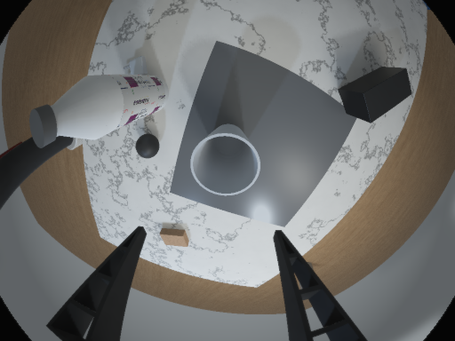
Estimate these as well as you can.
Straight-line distance, gripper fingertips to the block at (375, 92)? (in mm) Return JSON. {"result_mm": 277}
How big is the gap between the gripper tips and the plug? (in mm) Return JSON. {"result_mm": 262}
Depth reading at the box at (174, 237)? (in mm) Return JSON. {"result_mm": 368}
Exercise: find the lateral displacement from the fingertips to the bottle. (in mm) Return JSON. Use signs: + is right. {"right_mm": -92}
